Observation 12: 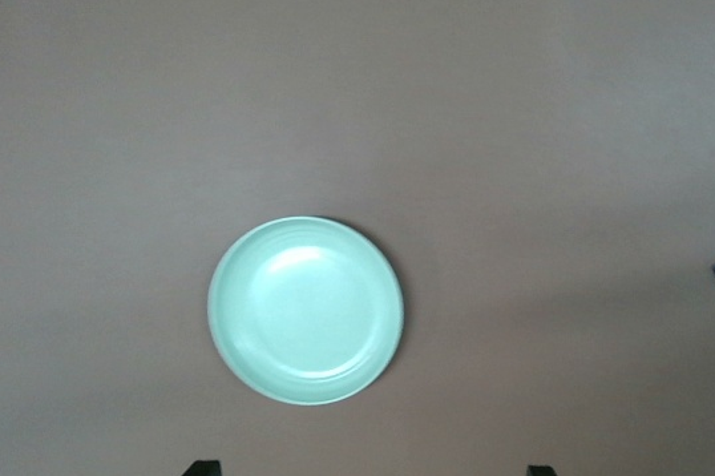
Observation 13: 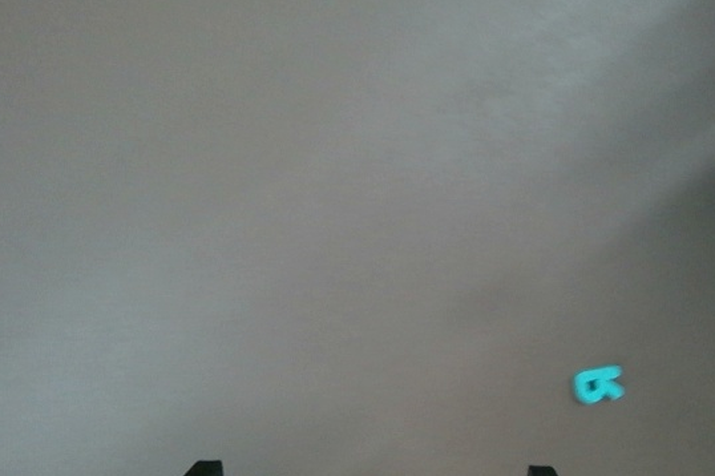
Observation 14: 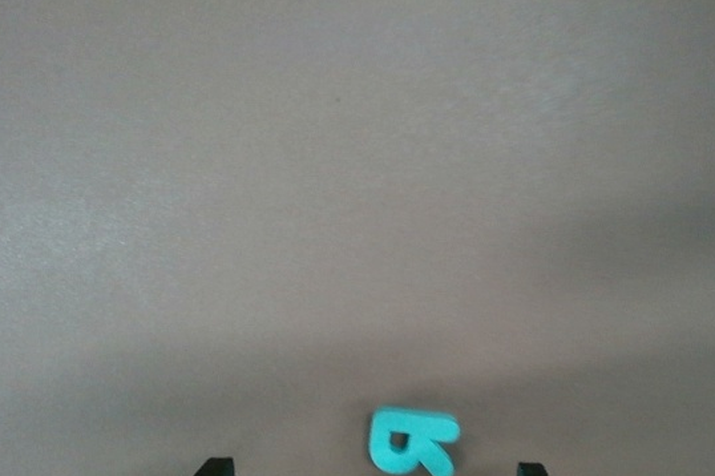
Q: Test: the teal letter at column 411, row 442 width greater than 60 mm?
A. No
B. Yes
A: A
